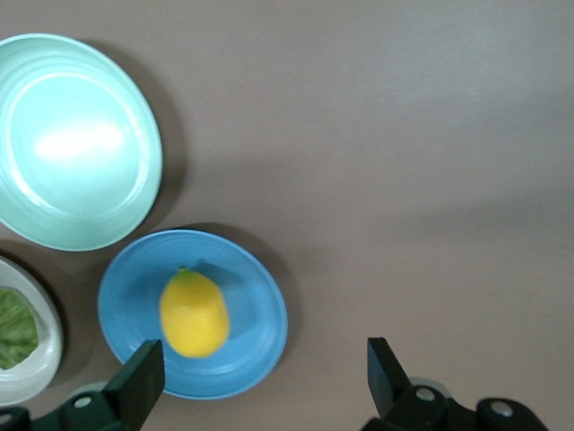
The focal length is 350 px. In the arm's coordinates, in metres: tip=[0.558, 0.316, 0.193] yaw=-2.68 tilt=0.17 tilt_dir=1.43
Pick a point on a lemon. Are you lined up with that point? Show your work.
Lemon: at (194, 316)
Where the gripper would land: (294, 228)
Error right in the image ≈ -0.090 m
Error up in the image ≈ -0.070 m
Image right, in the arm's axes = (cos(yaw), sin(yaw)) = (cos(-2.68), sin(-2.68)) = (-0.895, -0.445)
Image up, in the arm's axes = (-sin(yaw), cos(yaw)) = (0.445, -0.895)
Move = error right × image right + error up × image up = -0.090 × (-0.895, -0.445) + (-0.070) × (0.445, -0.895) = (0.049, 0.103) m
New position = tip + move = (0.558, 0.316) + (0.049, 0.103) = (0.607, 0.419) m
Distance to move = √(0.049² + 0.103²) = 0.114 m
Lined up (within 0.02 m)? 0.114 ≥ 0.02, so no
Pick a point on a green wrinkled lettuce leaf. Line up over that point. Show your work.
Green wrinkled lettuce leaf: at (19, 331)
Where the gripper would land: (294, 228)
Error right in the image ≈ -0.292 m
Error up in the image ≈ -0.109 m
Image right, in the arm's axes = (cos(yaw), sin(yaw)) = (cos(-2.68), sin(-2.68)) = (-0.895, -0.445)
Image up, in the arm's axes = (-sin(yaw), cos(yaw)) = (0.445, -0.895)
Move = error right × image right + error up × image up = -0.292 × (-0.895, -0.445) + (-0.109) × (0.445, -0.895) = (0.213, 0.227) m
New position = tip + move = (0.558, 0.316) + (0.213, 0.227) = (0.771, 0.543) m
Distance to move = √(0.213² + 0.227²) = 0.311 m
Lined up before the move (within 0.02 m)? 0.311 ≥ 0.02, so no
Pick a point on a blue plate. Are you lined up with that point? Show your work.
Blue plate: at (136, 277)
Where the gripper would land: (294, 228)
Error right in the image ≈ -0.167 m
Error up in the image ≈ -0.054 m
Image right, in the arm's axes = (cos(yaw), sin(yaw)) = (cos(-2.68), sin(-2.68)) = (-0.895, -0.445)
Image up, in the arm's axes = (-sin(yaw), cos(yaw)) = (0.445, -0.895)
Move = error right × image right + error up × image up = -0.167 × (-0.895, -0.445) + (-0.054) × (0.445, -0.895) = (0.125, 0.123) m
New position = tip + move = (0.558, 0.316) + (0.125, 0.123) = (0.683, 0.439) m
Distance to move = √(0.125² + 0.123²) = 0.175 m
Lined up (within 0.02 m)? 0.175 ≥ 0.02, so no
